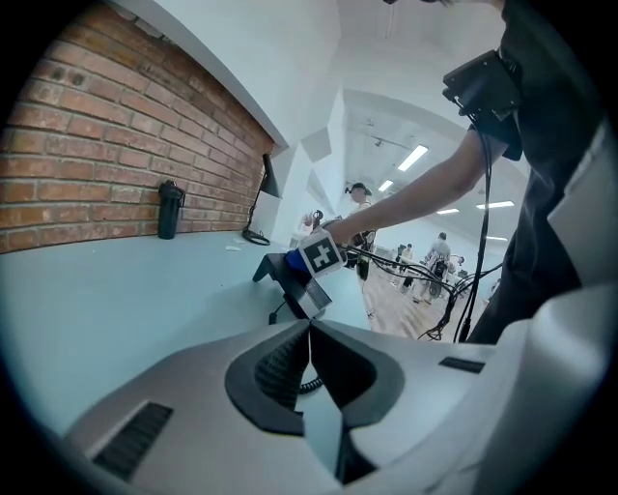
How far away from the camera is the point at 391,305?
8.507 feet

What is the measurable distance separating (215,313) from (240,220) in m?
0.78

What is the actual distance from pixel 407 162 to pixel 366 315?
11.626 feet

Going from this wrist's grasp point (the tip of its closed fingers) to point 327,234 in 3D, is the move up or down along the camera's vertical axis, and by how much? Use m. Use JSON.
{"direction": "up", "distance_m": 0.074}

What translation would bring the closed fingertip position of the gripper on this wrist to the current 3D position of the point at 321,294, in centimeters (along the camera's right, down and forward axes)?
(2.5, 7.3, 26.2)

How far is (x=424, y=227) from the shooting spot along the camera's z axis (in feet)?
13.87

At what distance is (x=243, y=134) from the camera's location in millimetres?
637

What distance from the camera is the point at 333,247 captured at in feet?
0.83

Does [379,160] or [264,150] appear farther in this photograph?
[379,160]

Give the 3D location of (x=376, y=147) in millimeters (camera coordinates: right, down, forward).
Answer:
(1564, -2289, 2834)

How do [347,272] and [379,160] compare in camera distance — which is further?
[379,160]

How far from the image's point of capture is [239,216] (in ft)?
2.89

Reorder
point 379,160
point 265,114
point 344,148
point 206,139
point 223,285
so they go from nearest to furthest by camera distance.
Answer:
point 223,285
point 206,139
point 265,114
point 344,148
point 379,160

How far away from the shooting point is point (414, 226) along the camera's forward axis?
14.151ft

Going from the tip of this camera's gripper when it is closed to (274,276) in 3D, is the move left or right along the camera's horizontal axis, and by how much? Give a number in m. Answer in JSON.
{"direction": "left", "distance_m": 0.088}

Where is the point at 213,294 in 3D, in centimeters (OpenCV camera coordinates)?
(-20.7, 10.5, 27.8)

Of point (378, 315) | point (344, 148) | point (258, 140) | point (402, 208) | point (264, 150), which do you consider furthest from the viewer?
point (344, 148)

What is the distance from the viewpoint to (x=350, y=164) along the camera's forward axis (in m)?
4.06

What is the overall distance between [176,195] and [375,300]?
312.1 cm

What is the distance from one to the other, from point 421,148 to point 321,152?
228.8cm

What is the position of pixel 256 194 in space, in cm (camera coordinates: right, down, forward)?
(-36.6, -36.1, 96.3)

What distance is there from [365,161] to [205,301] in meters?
4.56

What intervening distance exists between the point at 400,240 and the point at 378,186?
6.691 ft

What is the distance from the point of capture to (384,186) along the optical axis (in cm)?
422.6

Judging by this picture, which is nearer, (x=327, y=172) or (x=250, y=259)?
(x=250, y=259)

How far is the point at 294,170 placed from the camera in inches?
38.05

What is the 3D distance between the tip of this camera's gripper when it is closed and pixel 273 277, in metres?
0.25
